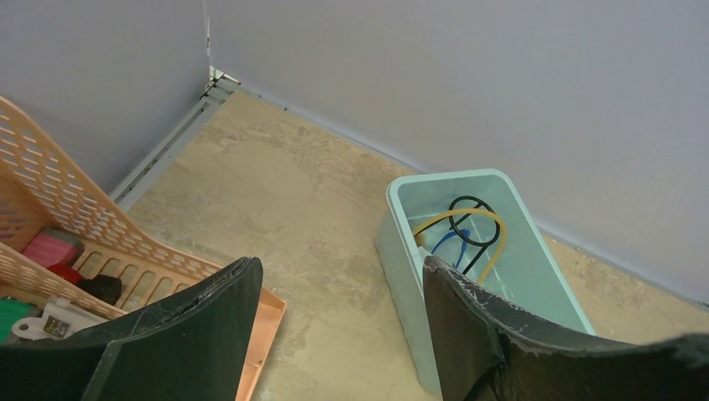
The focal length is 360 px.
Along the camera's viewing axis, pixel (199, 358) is 9.0 cm out.
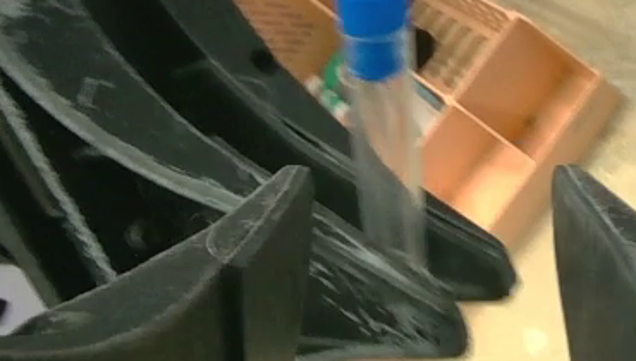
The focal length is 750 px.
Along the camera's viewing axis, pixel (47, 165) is 17.5 cm out.
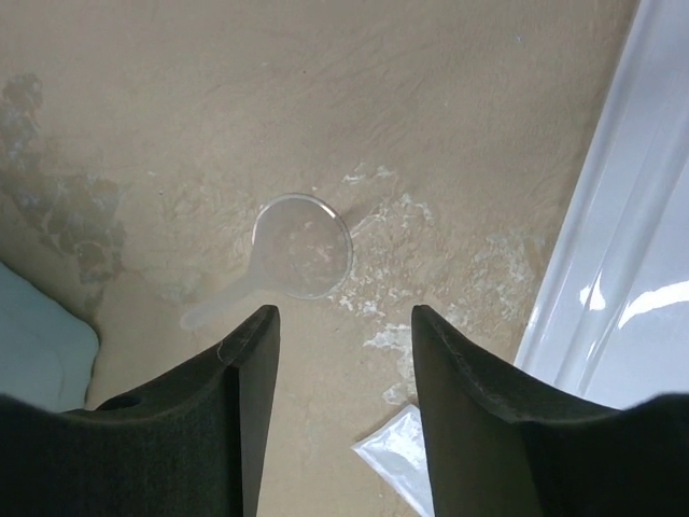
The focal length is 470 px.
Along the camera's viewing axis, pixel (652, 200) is 19.0 cm out.
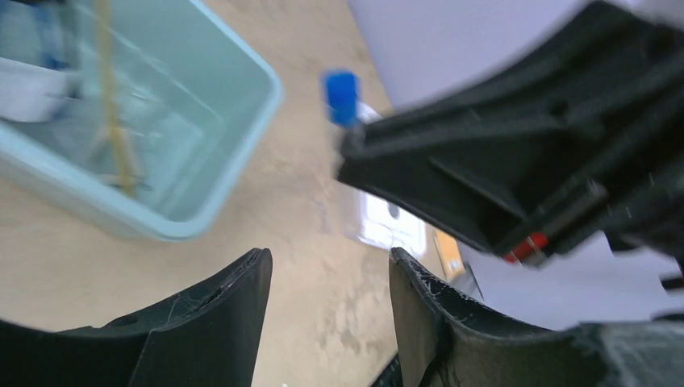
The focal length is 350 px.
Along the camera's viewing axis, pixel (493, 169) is 14.0 cm out.
